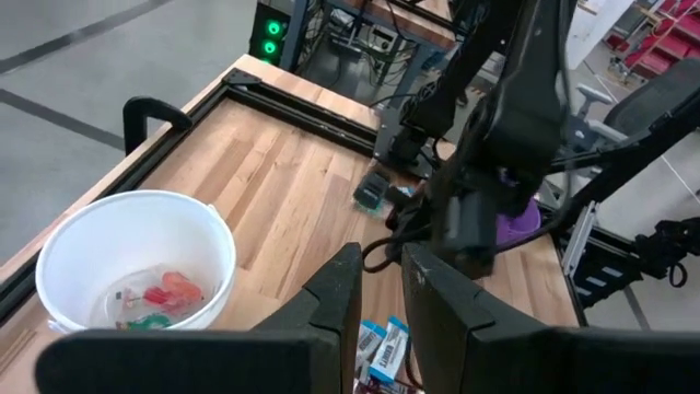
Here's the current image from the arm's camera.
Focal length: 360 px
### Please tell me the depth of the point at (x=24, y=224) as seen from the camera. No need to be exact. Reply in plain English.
Relative to the camera, the point at (x=24, y=224) sits at a depth of 1.2 metres.

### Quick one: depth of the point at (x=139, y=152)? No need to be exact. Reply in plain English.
In camera coordinates, the point at (x=139, y=152) has a depth of 0.5 metres.

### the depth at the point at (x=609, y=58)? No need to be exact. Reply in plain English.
The range from the camera to the point at (x=609, y=58) is 5.4 metres.

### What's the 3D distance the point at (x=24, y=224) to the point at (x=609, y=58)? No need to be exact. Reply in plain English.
In the real scene, the point at (x=24, y=224) and the point at (x=609, y=58) are separated by 7.0 metres, point to point.

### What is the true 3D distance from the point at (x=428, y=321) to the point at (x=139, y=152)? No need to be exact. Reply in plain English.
Taking depth into account, the point at (x=428, y=321) and the point at (x=139, y=152) are 0.5 metres apart.

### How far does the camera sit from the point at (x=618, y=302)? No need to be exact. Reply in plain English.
From where the picture was taken, the point at (x=618, y=302) is about 2.1 metres away.

